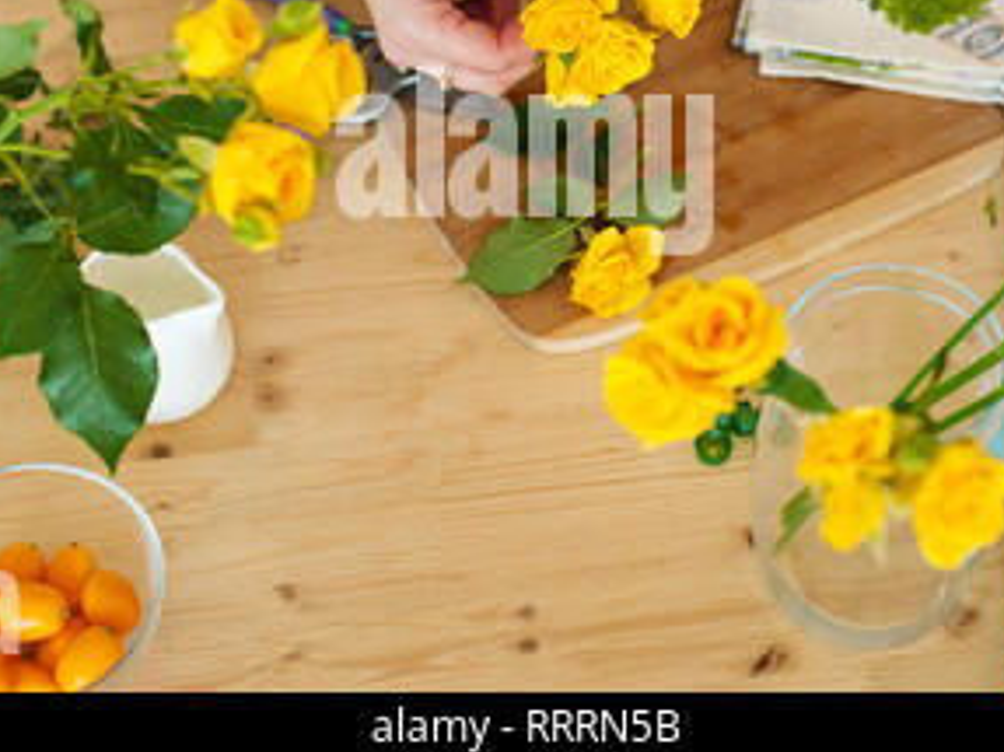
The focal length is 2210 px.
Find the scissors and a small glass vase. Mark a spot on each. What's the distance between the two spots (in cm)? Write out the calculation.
Scissors: pixel (362, 43), depth ≈ 137.9 cm
Small glass vase: pixel (865, 372), depth ≈ 117.3 cm
Difference across the image ≈ 34.0 cm
Depth difference = 137.9 - 117.3 = 20.6 cm
Distance = √(difference across the image² + depth difference²) = √(34.0² + 20.6²) = 39.8 cm
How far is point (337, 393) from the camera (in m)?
1.266
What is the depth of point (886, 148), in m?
1.335
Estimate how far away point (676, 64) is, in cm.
138.0
